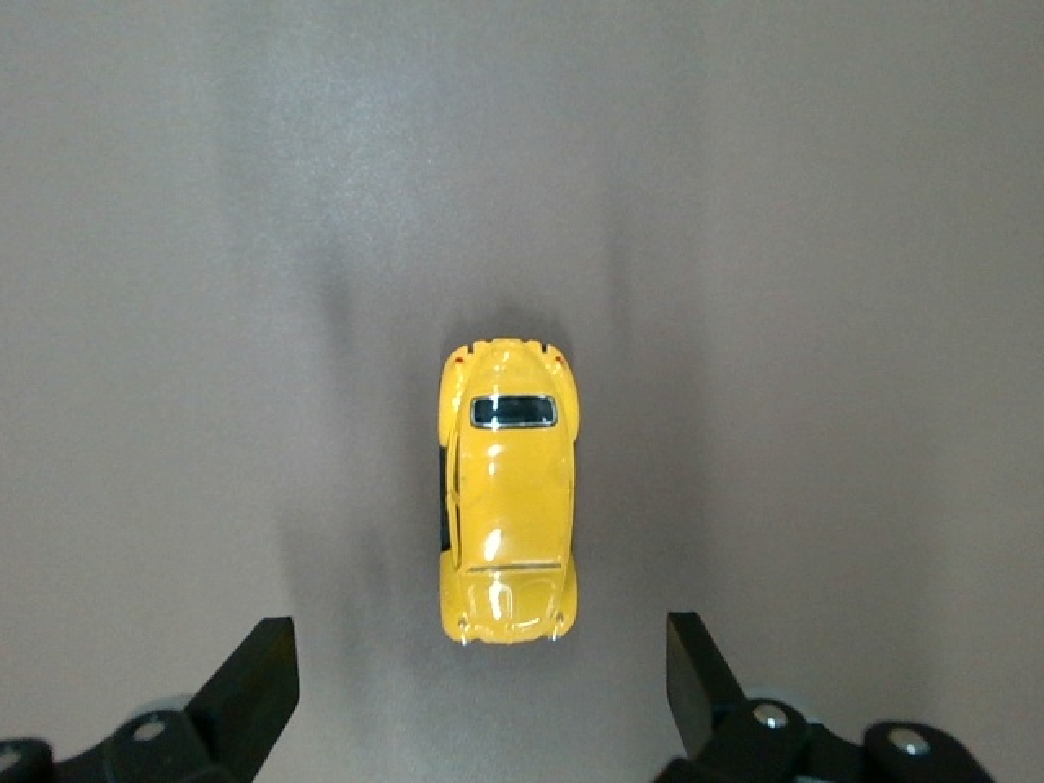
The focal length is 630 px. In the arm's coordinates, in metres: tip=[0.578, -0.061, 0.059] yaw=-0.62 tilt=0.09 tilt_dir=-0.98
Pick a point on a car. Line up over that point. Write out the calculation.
Car: pixel (508, 490)
Where the gripper would land: (480, 564)
Gap right in the picture ≈ 0.009 m
Gap up in the picture ≈ 0.024 m
Picture right, in the arm's axes = (cos(yaw), sin(yaw)) = (cos(-0.62), sin(-0.62)) = (0.814, -0.581)
Picture up, in the arm's axes = (-sin(yaw), cos(yaw)) = (0.581, 0.814)
Move = gap right × picture right + gap up × picture up = 0.009 × (0.814, -0.581) + 0.024 × (0.581, 0.814) = (0.021, 0.014) m
New position = tip + move = (0.578, -0.061) + (0.021, 0.014) = (0.599, -0.047) m
Length of the move = √(0.021² + 0.014²) = 0.025 m
Lined up before the move (within 0.02 m)? 0.025 ≥ 0.02, so no
